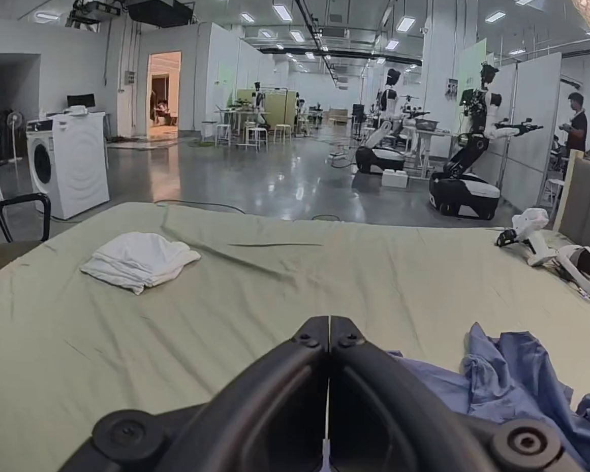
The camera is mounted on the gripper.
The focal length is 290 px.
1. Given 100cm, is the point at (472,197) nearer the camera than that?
No.
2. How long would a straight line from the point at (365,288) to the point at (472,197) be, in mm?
2240mm.
